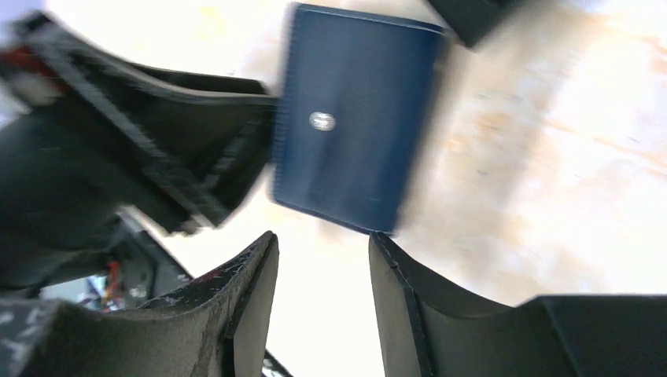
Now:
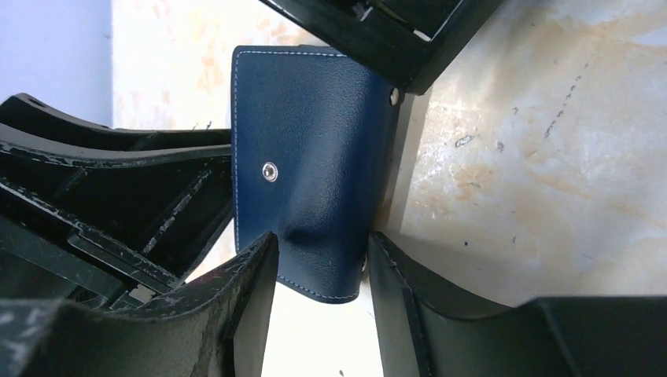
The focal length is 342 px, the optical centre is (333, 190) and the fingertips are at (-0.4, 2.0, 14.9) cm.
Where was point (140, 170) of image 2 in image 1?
[203, 108]
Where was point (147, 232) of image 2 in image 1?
[203, 168]
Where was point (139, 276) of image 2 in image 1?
[194, 210]
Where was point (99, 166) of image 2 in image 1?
[176, 95]
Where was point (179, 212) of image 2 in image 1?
[236, 154]
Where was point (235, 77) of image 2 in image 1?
[293, 32]
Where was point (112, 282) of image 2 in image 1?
[169, 209]
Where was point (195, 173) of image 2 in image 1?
[245, 118]
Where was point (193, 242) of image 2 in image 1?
[235, 182]
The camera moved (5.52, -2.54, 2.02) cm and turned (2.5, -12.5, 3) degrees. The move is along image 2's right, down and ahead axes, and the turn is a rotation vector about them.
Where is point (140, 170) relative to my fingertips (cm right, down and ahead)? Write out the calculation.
Same point in image 1: (203, 108)
Lens distortion: small
Corrected for the turn = (203, 108) rotated by (-2.5, 12.5, -3) degrees = (280, 132)
Disparity in x = 280 - 140 = 140 px
Pixels from centre = 280 - 333 = -53 px
Depth = (focal length * move right - pixels from centre * move ahead) / disparity = (342 * 5.52 - (-53) * 2.02) / 140 = (1887.84 - (-107.06)) / 140 = 1994.9 / 140 = 14.2 cm
Right of the camera = (x - centre x) * depth / focal length = (140 - 333) * 14.2 / 342 = -8.0 cm
Down from the camera = (y - centre y) * depth / focal length = (170 - 190) * 14.2 / 342 = -0.8 cm
Offset = (right, down, depth) - fingertips = (-8.0, -0.8, 14.2) - (-0.4, 2.0, 14.9) = (-7.6, -2.8, -0.7) cm
Is that point where the fingertips would close? no
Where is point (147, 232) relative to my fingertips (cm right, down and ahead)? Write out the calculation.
Same point in image 1: (203, 168)
Lens distortion: small
Corrected for the turn = (203, 168) rotated by (-2.5, 12.5, -3) degrees = (283, 188)
Disparity in x = 283 - 147 = 136 px
Pixels from centre = 283 - 333 = -50 px
Depth = (focal length * move right - pixels from centre * move ahead) / disparity = (342 * 5.52 - (-50) * 2.02) / 136 = (1887.84 - (-101)) / 136 = 1988.84 / 136 = 14.6 cm
Right of the camera ~ -8.1 cm
Down from the camera ~ 1.8 cm
Offset = (right, down, depth) - fingertips = (-8.1, 1.8, 14.6) - (-0.4, 2.0, 14.9) = (-7.7, -0.2, -0.3) cm
Is that point where the fingertips would close? no
